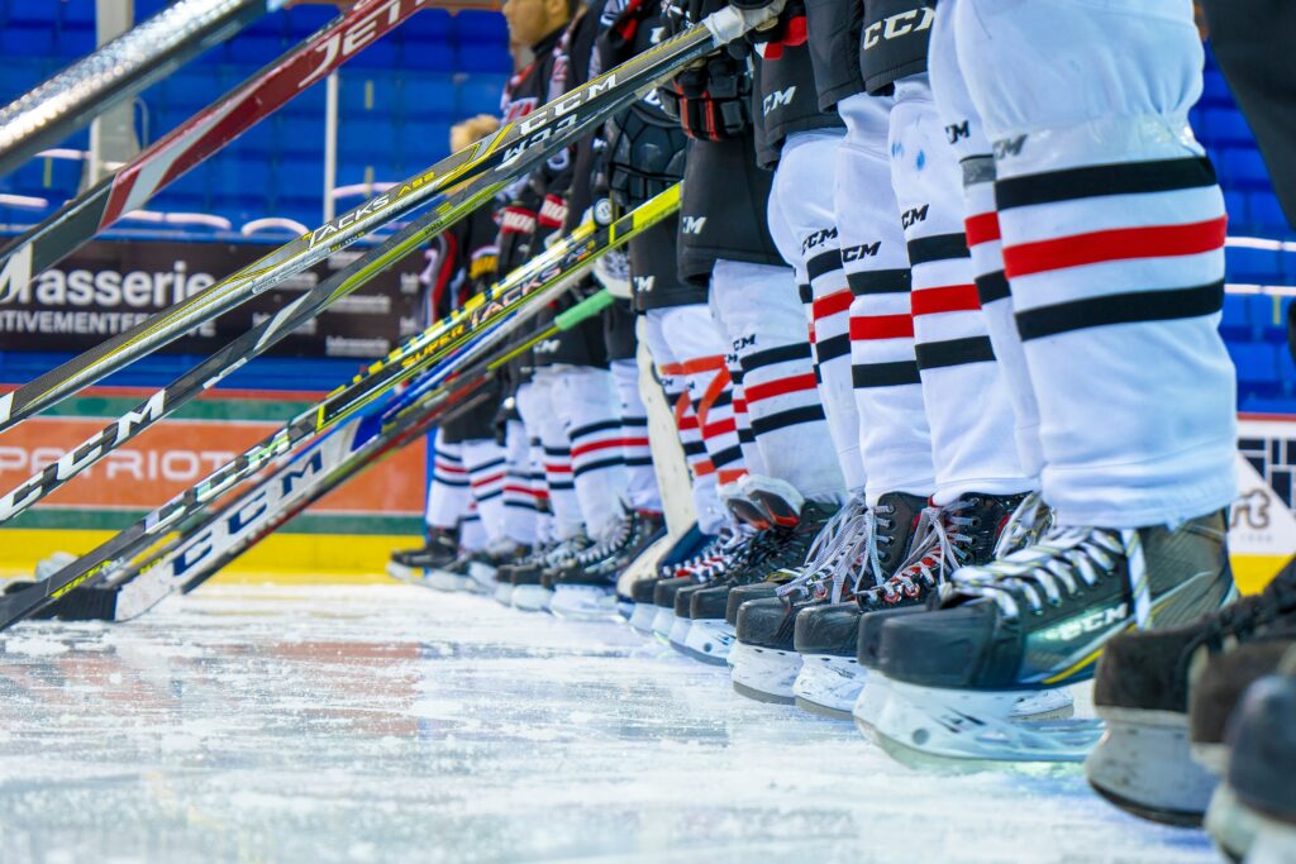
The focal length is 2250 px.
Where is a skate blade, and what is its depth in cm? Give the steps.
Pixel: (973, 730)
Endpoints: (852, 711), (1095, 743)
Span in pixels = sqrt((1095 - 852)^2 + (743 - 711)^2) = 245 px
Physical span ≈ 16.9 cm
Depth = focal length * physical span / span in pixels = 2250 * 16.9 / 245 = 155.2 cm
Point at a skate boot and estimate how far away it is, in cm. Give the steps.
Pixel: (1033, 640)
Endpoints: (865, 728), (1225, 531)
Span in pixels = sqrt((1225 - 865)^2 + (728 - 531)^2) = 410 px
Physical span ≈ 28.2 cm
Depth = focal length * physical span / span in pixels = 2250 * 28.2 / 410 = 154.8 cm
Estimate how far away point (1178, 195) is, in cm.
156.4
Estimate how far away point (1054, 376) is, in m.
1.580
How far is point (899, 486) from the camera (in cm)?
206.4
